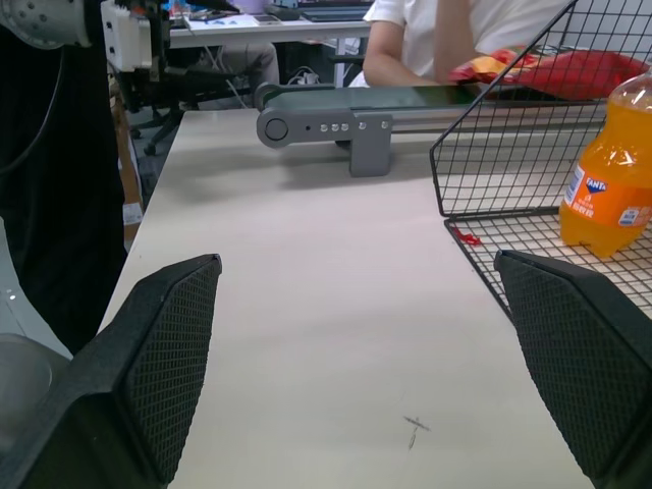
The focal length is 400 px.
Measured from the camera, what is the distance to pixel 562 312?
0.075 meters

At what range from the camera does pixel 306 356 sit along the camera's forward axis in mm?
252

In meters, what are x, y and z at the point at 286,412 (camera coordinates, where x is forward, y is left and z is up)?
(0.219, 0.019, -0.093)

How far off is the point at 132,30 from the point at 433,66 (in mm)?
707

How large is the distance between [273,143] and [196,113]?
0.301m

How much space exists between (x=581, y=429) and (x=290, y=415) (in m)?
0.171

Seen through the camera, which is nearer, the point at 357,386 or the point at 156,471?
the point at 156,471

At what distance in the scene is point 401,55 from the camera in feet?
3.130

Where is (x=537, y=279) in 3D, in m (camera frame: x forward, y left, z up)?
(0.083, -0.045, -0.008)

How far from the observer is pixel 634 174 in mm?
289

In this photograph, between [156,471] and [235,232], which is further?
[235,232]

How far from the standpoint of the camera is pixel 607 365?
6.4 centimetres

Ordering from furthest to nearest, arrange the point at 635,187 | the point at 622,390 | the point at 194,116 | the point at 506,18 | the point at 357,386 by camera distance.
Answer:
1. the point at 506,18
2. the point at 194,116
3. the point at 635,187
4. the point at 357,386
5. the point at 622,390

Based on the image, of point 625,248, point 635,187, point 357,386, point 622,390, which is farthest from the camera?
point 625,248

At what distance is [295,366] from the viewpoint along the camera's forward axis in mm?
245

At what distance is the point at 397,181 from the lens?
1.470 feet

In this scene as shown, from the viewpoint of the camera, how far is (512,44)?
32.46 inches

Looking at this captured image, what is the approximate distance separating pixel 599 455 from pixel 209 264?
83 mm

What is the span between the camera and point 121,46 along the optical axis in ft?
1.066

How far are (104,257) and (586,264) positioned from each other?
825 millimetres

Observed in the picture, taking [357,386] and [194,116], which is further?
[194,116]

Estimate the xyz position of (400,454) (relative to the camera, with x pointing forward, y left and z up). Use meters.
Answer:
(0.201, -0.040, -0.107)
